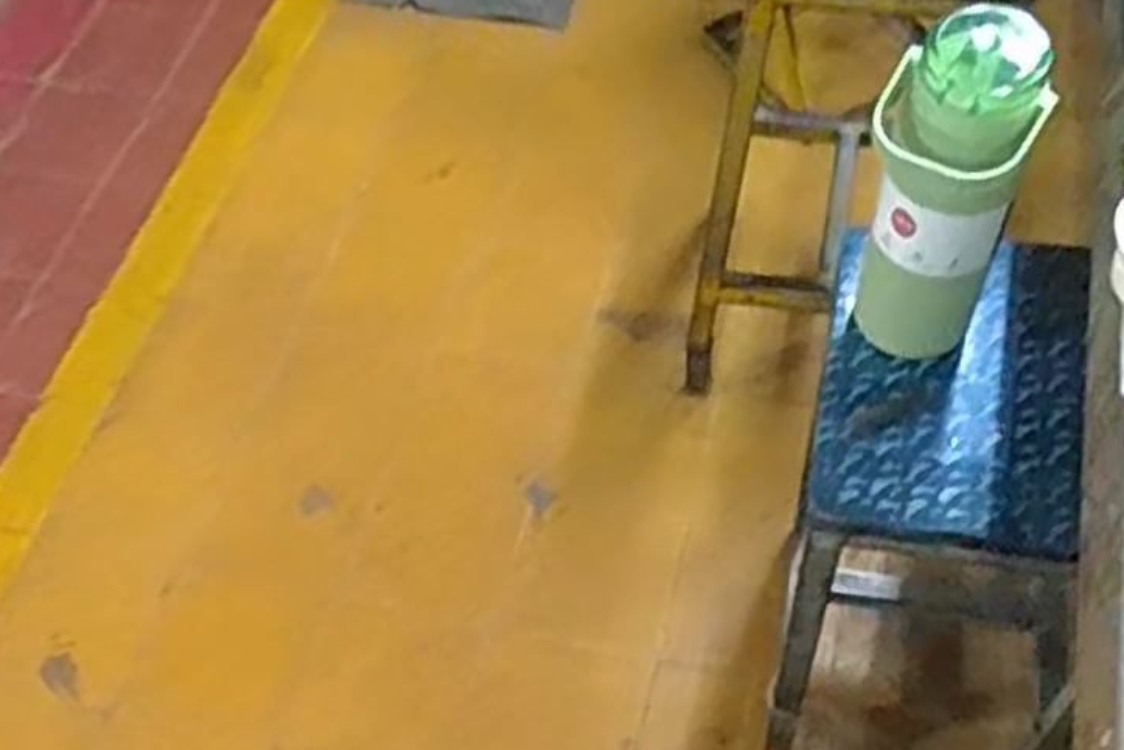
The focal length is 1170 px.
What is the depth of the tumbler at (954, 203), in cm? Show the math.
Edge pixels: (1008, 4), (873, 348)
Physical span ≈ 26.7 cm
Span in the image = √((1008 − 873)² + (348 − 4)²) = 370 px
Depth = focal length × physical span ÷ span in the image = 1170 × 26.7 ÷ 370 = 84.4 cm
